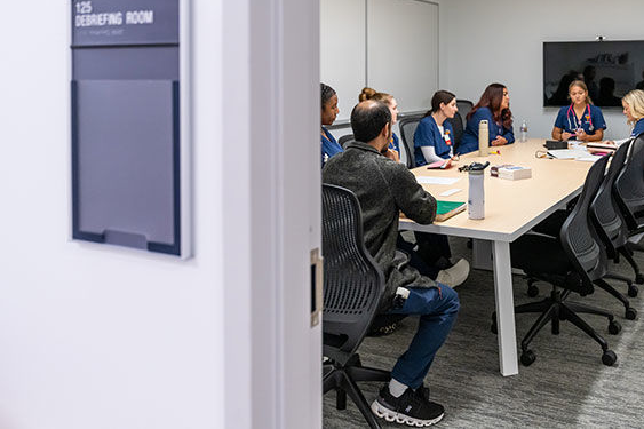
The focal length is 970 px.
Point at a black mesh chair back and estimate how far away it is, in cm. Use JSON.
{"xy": [346, 276], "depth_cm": 436.9}
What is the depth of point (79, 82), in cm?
292.9
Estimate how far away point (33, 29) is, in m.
2.990
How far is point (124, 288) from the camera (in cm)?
294.8
